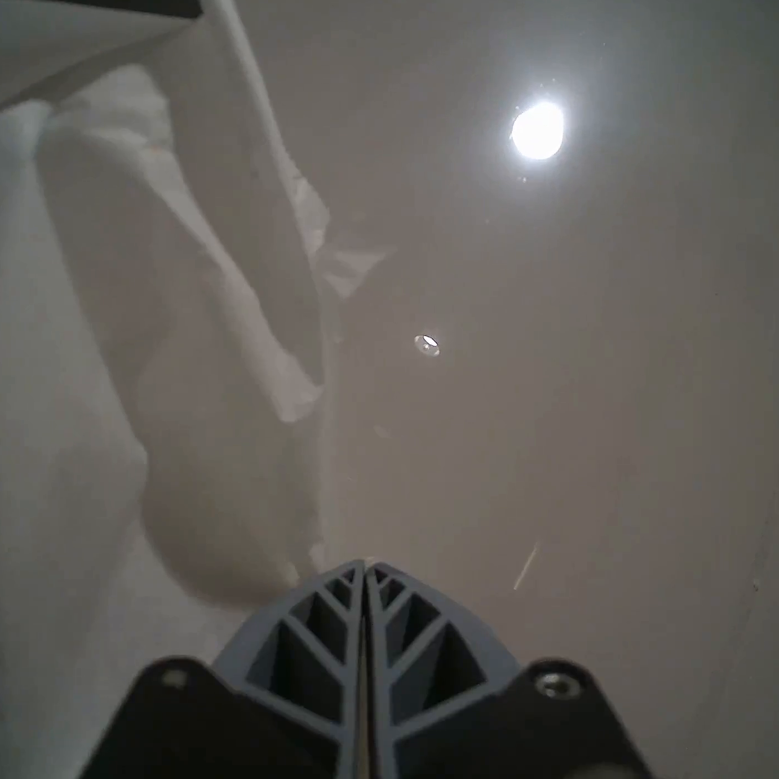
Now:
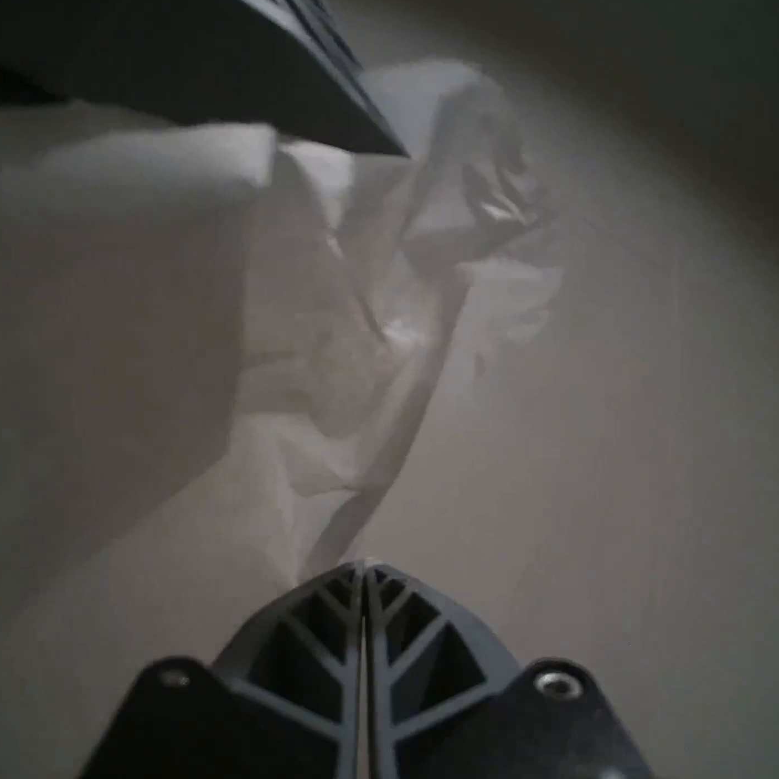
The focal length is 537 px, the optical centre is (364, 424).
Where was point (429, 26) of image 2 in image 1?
out of view
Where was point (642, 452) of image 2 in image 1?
out of view
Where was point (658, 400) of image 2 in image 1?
out of view
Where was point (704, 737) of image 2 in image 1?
out of view
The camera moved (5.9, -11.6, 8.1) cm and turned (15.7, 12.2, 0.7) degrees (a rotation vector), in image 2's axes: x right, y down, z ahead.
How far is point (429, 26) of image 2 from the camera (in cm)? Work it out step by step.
In image 1: out of view, so can't triangulate
Depth ~ 58.0 cm
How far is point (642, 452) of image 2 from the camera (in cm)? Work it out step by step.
In image 1: out of view, so can't triangulate
Depth ~ 24.7 cm
